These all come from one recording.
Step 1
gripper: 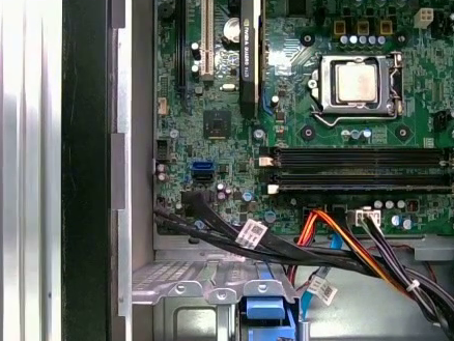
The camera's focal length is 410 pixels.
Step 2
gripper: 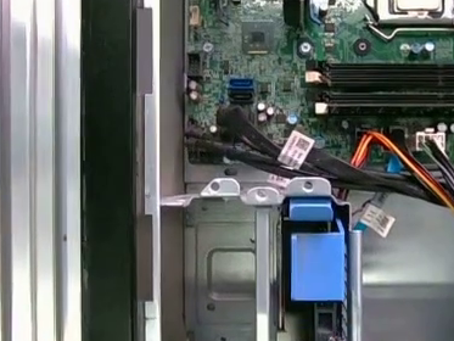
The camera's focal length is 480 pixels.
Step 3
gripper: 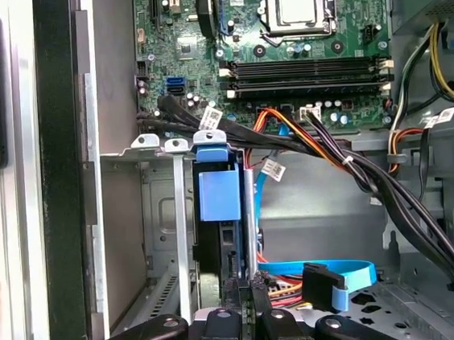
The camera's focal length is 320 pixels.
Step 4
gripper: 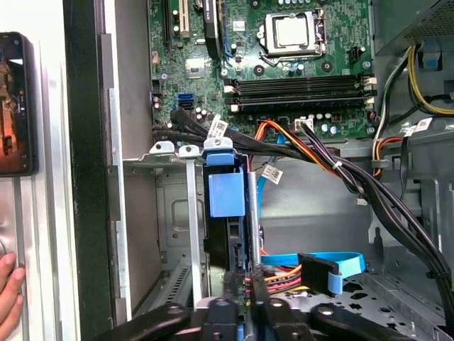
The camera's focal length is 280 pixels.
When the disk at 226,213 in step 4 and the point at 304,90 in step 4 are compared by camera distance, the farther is the point at 304,90 in step 4.
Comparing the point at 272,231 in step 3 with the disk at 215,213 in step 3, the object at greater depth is the point at 272,231 in step 3.
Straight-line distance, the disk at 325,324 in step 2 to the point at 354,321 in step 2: 13mm.
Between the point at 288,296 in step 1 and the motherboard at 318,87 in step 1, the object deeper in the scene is the motherboard at 318,87 in step 1.
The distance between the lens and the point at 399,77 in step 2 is 309mm.
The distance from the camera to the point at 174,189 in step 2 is 304mm.
